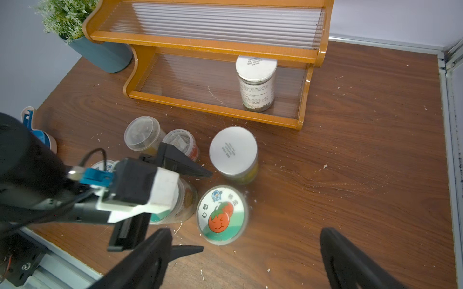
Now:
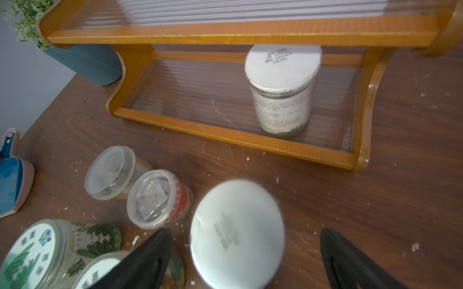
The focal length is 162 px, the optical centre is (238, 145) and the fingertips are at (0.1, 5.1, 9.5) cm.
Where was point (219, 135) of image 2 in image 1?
[216, 110]
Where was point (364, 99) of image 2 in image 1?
[304, 89]
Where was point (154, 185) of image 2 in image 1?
[177, 139]
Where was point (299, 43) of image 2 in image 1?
[264, 57]
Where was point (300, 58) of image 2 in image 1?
[266, 63]
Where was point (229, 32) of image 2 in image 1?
[229, 48]
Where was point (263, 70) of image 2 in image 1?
[246, 68]
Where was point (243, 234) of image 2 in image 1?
[237, 150]
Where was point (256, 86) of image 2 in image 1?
[242, 77]
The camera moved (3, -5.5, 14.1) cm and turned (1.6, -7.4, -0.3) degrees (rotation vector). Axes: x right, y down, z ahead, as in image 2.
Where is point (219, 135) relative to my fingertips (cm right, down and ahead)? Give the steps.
In image 1: (216, 110)
Lens distortion: small, but non-square pixels can throw off triangulation
Depth ≈ 27.8 cm
Right of the camera ≈ -3.2 cm
Down from the camera ≈ -1.5 cm
Offset = (right, down, depth) - fingertips = (-3.2, -1.5, 27.8) - (0.1, 5.1, 9.5) = (-3.3, -6.6, 18.3) cm
Is that point where the fingertips would close? no
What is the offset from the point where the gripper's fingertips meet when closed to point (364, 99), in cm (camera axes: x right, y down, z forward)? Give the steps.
In image 1: (304, 89)
Lens distortion: small
Without the rotation = (304, 89) rotated by (-1.6, 7.4, 0.3) degrees = (329, 91)
Shift in x = 329 - 364 = -35 px
Pixels from centre = 329 - 238 = 91 px
Depth = (focal length × move right - pixels from centre × move ahead) / shift = (162 × 3 - 91 × 14.1) / (-35) = (486 - 1283.1) / (-35) = -797.1 / (-35) = 22.8 cm
Right of the camera ≈ 17.7 cm
Down from the camera ≈ -6.0 cm
Offset = (right, down, depth) - fingertips = (17.7, -6.0, 22.8) - (0.1, 5.1, 9.5) = (17.6, -11.1, 13.3) cm
Is that point where the fingertips would close? no
